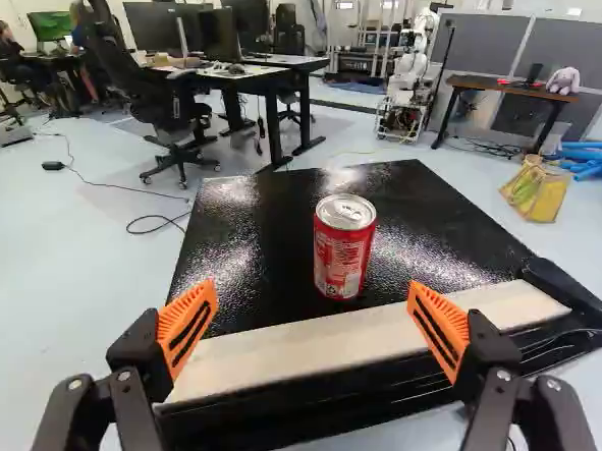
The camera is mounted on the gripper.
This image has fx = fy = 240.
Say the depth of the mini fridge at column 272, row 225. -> 380 millimetres
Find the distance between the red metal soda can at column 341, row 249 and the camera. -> 217 millimetres
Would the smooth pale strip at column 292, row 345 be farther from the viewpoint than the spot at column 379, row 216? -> no
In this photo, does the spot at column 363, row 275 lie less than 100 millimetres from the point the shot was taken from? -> no
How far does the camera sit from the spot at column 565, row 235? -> 1507 millimetres
